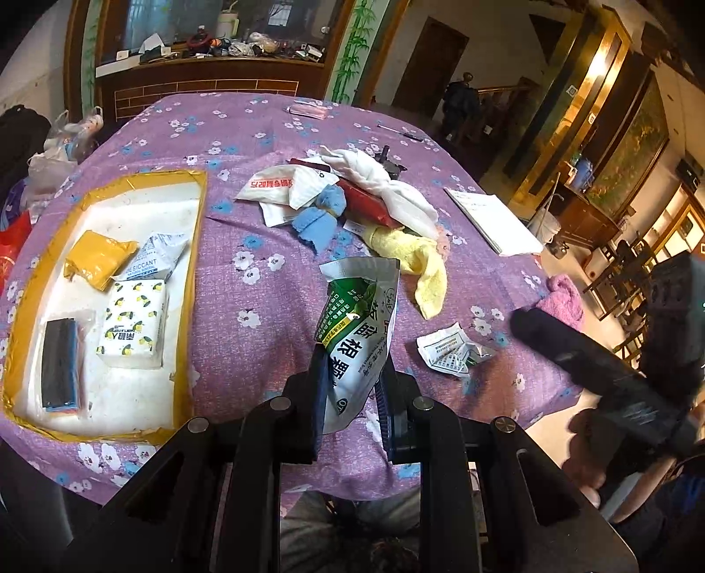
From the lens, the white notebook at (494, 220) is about 48.1 centimeters away.
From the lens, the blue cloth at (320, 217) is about 28.1 centimeters away.
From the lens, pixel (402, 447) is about 6.6 centimeters away.
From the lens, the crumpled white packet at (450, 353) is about 24.9 centimeters away.
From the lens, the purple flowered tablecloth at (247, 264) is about 25.8 centimeters away.
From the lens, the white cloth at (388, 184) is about 34.7 centimeters away.
